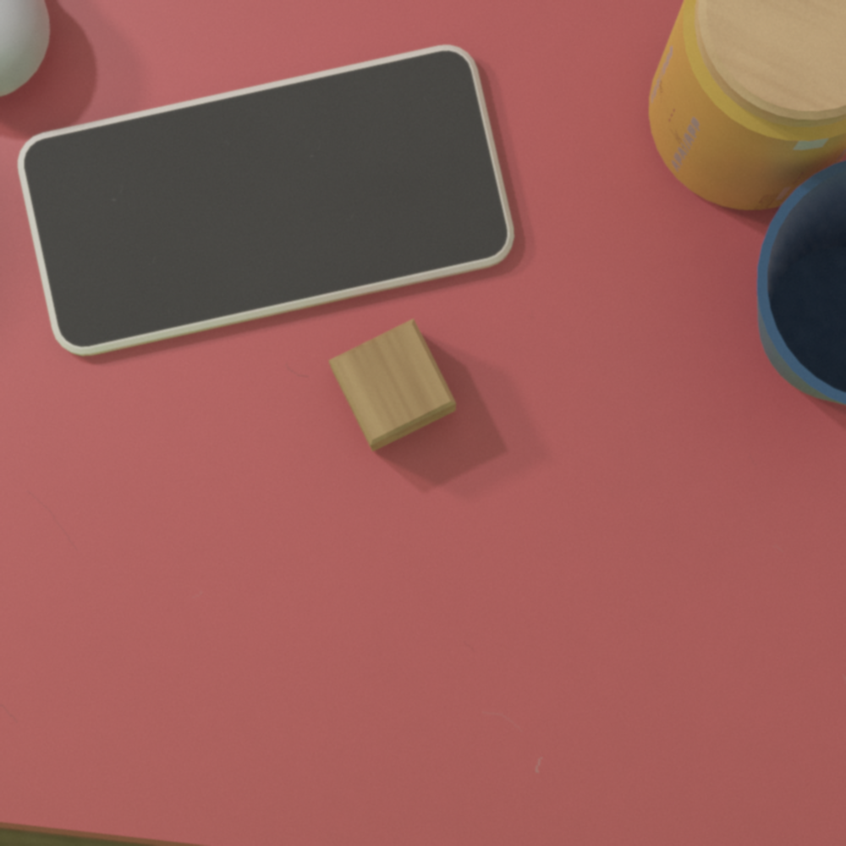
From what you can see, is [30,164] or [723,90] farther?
[30,164]

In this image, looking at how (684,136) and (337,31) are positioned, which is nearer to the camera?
(684,136)

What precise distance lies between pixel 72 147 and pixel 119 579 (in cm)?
13.9

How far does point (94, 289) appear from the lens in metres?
0.912

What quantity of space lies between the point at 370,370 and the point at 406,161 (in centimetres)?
7.4

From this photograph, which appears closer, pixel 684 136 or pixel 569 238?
pixel 684 136

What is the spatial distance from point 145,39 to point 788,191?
0.214m

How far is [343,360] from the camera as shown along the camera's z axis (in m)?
0.889

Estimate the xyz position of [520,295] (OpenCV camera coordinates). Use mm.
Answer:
(31, -41, 920)

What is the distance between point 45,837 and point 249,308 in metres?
0.880

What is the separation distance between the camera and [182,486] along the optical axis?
91.5 centimetres

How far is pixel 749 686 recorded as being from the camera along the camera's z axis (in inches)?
35.82

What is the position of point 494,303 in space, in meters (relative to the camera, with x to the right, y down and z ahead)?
(0.023, -0.038, 0.920)

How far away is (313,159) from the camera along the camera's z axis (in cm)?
91.5

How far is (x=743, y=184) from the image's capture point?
872 millimetres

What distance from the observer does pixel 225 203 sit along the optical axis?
0.914 meters

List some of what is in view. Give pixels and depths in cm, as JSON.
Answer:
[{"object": "block", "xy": [392, 385], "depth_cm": 88.8}]

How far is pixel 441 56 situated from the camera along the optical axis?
918 mm
